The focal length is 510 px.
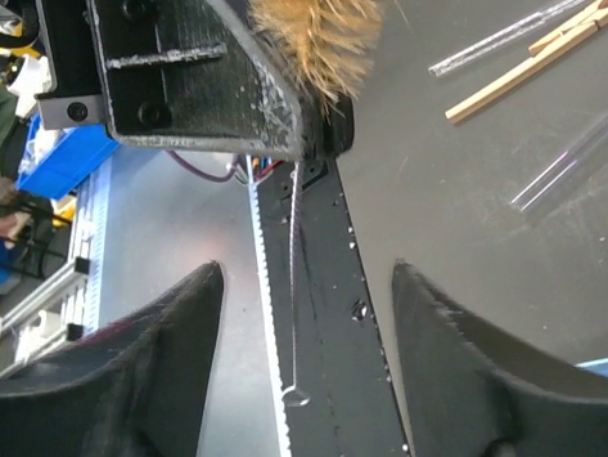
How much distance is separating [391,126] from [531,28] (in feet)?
0.511

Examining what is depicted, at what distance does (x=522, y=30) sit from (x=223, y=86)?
16.20 inches

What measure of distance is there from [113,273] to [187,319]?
0.745m

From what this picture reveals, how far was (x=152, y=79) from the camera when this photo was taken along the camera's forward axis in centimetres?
14.9

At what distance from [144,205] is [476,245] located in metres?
0.564

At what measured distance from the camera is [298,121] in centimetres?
9.8

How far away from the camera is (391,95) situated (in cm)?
52.5

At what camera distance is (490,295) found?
15.18 inches

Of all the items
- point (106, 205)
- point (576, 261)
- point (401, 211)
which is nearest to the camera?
point (576, 261)

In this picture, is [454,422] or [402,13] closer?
[454,422]

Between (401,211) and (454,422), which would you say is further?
(401,211)

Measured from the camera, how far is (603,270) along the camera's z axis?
1.102 feet

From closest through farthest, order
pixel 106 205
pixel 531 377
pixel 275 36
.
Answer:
pixel 531 377, pixel 275 36, pixel 106 205

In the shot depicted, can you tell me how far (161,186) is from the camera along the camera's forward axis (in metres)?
0.790

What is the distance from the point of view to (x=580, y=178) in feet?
1.198

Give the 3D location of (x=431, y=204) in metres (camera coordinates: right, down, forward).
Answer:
(0.114, -0.022, 0.449)

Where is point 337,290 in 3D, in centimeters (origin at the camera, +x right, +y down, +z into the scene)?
(3.2, 5.9, 48.7)

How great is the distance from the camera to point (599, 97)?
37.4cm

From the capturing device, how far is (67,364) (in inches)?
3.04

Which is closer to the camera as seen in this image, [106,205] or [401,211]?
[401,211]

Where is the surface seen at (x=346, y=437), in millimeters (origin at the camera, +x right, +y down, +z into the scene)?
(36, 174, 428)

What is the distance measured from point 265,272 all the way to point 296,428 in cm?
16.8

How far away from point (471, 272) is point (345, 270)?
12.8 cm
